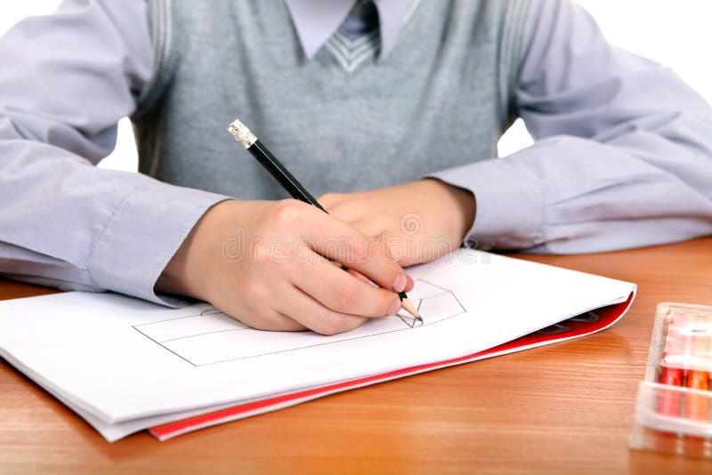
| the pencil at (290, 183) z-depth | 68 centimetres. |
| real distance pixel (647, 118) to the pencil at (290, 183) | 37 centimetres. |
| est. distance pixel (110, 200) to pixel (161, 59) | 27 centimetres. |
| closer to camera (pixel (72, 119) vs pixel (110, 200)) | Pixel (110, 200). |
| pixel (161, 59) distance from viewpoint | 95 centimetres. |
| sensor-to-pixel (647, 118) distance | 92 centimetres. |
